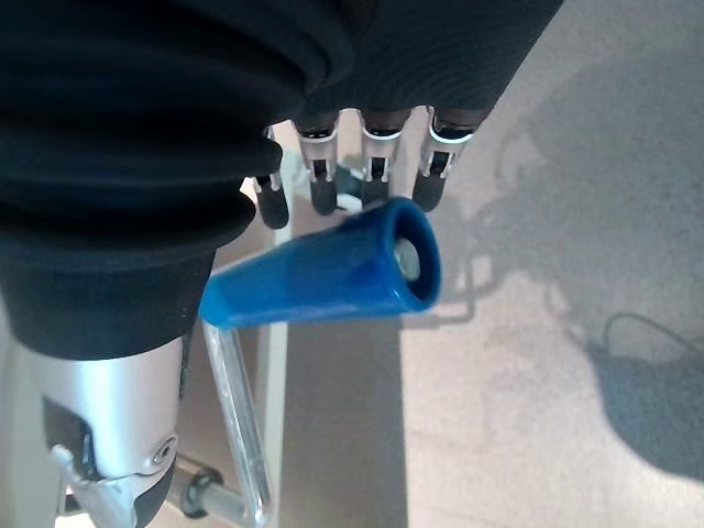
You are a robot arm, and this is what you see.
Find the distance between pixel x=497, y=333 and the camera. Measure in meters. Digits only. 0.505
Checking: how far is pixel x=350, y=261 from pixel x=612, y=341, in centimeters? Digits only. 43.6
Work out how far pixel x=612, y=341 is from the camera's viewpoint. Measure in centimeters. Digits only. 42.3
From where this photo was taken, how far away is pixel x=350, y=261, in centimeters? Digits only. 14.7
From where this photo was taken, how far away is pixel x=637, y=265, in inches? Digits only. 16.5
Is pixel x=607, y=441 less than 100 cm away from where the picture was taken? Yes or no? Yes.
